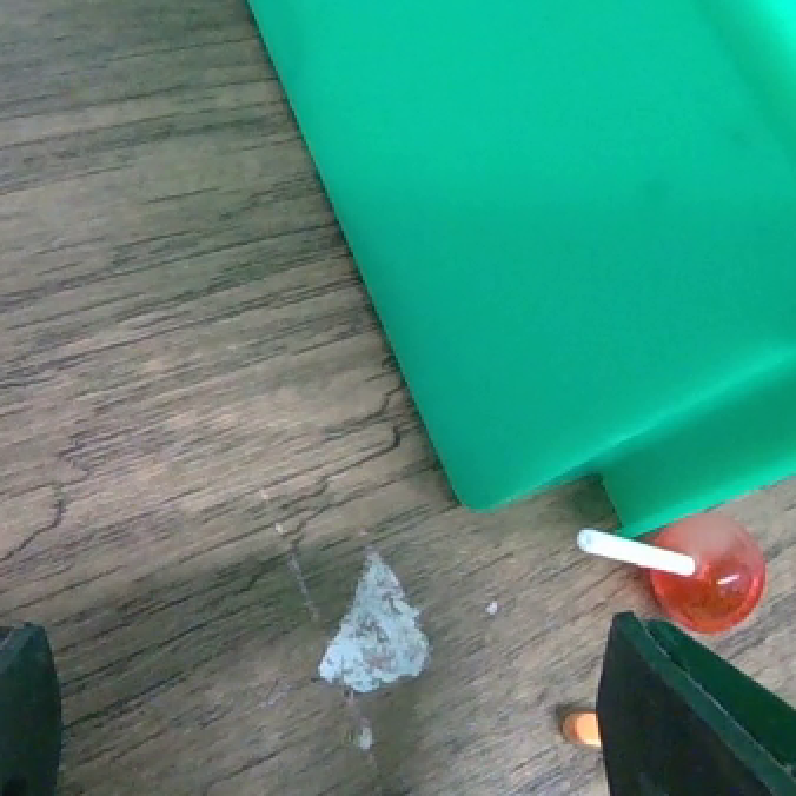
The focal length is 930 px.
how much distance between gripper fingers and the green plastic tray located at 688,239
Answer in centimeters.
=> 5.6 centimeters.
